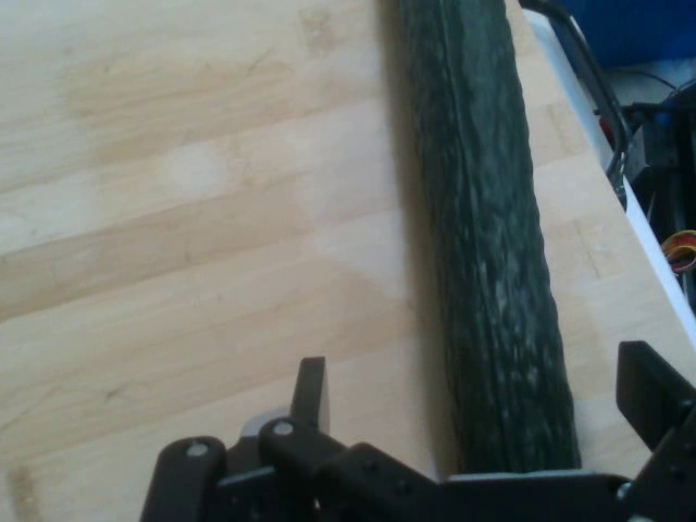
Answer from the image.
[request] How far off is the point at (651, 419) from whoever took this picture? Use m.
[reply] From the viewpoint of this photo, the point at (651, 419) is 0.149 meters away.
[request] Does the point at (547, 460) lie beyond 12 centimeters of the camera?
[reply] yes
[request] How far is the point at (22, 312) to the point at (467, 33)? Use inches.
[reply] The point at (467, 33) lies at a distance from the point at (22, 312) of about 7.1 inches.
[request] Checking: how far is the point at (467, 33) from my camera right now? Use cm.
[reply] Relative to the camera, the point at (467, 33) sits at a depth of 22.9 centimeters.
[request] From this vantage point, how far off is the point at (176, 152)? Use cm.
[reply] The z-distance from the camera to the point at (176, 152) is 24.8 centimeters.
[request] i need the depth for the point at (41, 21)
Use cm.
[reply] The point at (41, 21) is at a depth of 26.7 centimeters.
